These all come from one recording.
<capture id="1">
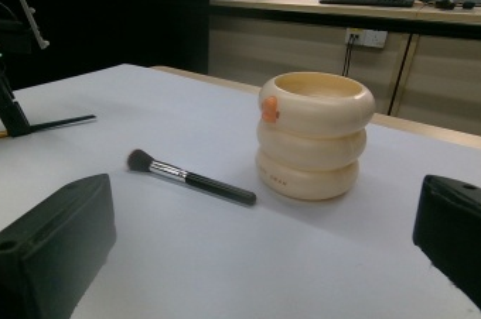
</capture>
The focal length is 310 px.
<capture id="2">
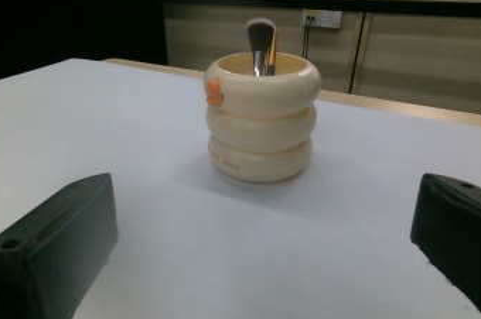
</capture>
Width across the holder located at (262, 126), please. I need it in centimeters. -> 9.5
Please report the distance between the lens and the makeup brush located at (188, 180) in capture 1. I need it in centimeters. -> 30.1
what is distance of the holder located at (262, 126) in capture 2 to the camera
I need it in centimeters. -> 24.8
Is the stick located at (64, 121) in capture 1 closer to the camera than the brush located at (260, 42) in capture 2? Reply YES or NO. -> NO
